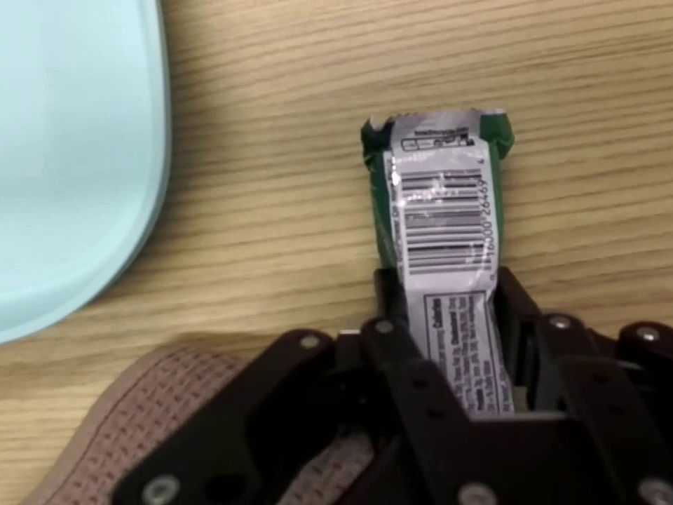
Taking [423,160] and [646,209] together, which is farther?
[646,209]

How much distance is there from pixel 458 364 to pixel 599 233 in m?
0.074

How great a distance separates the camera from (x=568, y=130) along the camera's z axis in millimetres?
179

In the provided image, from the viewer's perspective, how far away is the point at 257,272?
184 mm

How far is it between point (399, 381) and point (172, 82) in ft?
0.474

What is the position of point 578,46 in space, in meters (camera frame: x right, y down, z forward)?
(0.087, -0.074, 0.180)

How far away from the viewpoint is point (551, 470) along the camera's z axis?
80 mm

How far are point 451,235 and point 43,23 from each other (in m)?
0.166

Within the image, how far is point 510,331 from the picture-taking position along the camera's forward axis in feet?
0.472

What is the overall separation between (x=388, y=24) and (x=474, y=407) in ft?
0.441

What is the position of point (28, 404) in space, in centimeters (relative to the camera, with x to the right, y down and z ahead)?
(-11.1, 5.5, 18.8)

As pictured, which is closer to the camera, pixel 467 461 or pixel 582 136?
pixel 467 461

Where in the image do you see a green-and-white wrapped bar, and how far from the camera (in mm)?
(446,210), 156 mm

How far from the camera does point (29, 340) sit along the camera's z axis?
188 millimetres

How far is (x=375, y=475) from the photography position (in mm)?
80

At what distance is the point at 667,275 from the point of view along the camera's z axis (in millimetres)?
176

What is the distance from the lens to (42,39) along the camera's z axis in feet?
0.622
